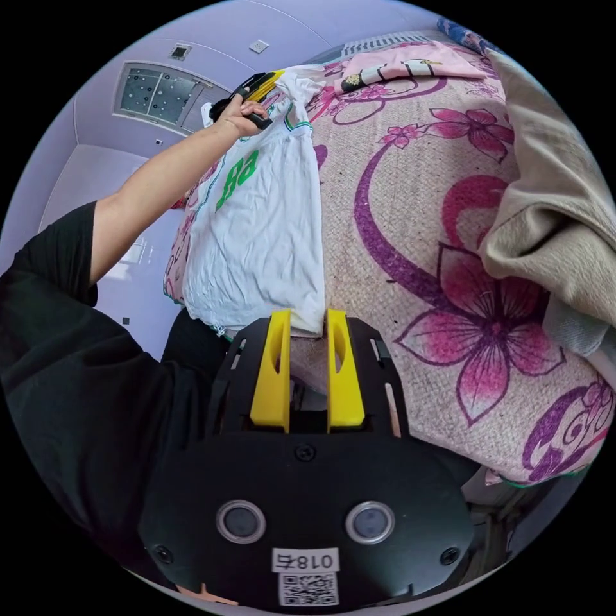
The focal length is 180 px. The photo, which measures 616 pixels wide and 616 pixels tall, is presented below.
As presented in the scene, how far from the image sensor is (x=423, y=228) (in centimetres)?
12.1

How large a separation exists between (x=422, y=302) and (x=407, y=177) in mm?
123

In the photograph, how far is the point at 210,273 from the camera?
0.351 m

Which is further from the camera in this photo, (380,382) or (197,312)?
(197,312)

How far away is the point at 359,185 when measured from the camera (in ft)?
0.539

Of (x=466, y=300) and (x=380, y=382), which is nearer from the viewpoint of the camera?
(x=380, y=382)

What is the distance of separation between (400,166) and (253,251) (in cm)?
22.2

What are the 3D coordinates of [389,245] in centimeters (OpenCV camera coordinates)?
(6.8, -5.8, 13.9)

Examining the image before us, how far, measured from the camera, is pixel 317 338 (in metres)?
0.187

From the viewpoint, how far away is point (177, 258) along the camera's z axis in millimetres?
621

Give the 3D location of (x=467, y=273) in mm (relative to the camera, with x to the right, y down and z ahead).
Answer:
(112, -29, 99)

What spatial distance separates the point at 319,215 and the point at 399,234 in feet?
0.317

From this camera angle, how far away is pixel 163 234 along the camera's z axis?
68.54 inches

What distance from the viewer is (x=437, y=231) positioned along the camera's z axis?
0.113 metres

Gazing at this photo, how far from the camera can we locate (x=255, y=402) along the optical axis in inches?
2.53

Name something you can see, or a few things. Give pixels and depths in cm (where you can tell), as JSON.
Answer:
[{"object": "bedspread", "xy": [417, 224], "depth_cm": 12.4}, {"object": "shirt", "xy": [256, 244], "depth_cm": 25.3}, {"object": "beige blanket", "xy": [558, 192]}, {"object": "folded pink garment", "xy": [398, 67]}]

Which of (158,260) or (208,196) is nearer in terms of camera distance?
(208,196)

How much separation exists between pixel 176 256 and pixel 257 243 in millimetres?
655
